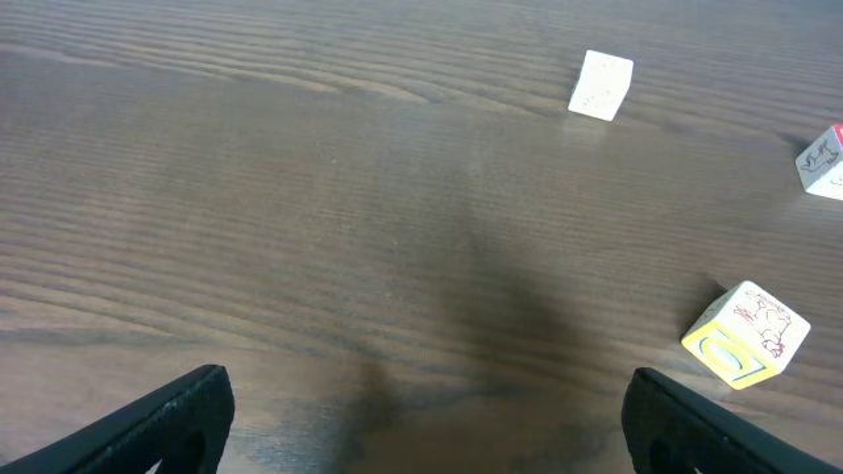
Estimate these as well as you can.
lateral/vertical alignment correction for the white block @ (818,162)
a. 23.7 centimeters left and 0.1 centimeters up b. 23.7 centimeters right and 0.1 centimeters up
b.
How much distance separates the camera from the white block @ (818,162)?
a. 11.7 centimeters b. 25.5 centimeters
b.
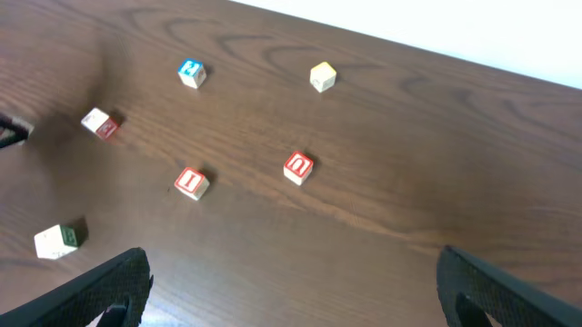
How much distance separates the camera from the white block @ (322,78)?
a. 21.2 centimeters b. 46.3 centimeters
b.
